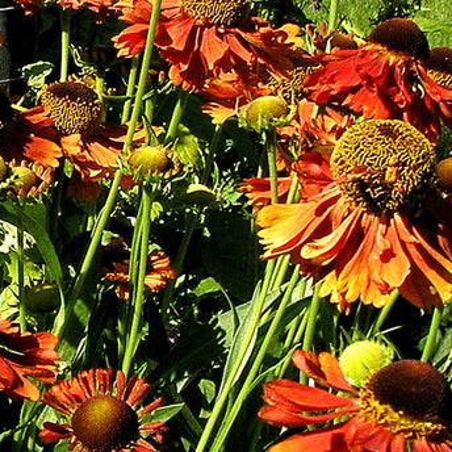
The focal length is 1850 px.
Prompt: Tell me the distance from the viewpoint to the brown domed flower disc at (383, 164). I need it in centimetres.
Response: 41.2 cm

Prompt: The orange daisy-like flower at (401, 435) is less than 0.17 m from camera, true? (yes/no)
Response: No

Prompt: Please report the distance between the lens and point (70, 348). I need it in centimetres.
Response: 52.0 cm

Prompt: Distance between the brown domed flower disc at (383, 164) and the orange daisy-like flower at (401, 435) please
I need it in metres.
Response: 0.069 m

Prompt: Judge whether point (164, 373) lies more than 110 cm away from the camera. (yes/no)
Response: No

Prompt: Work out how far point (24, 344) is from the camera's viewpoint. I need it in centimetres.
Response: 44.3 cm

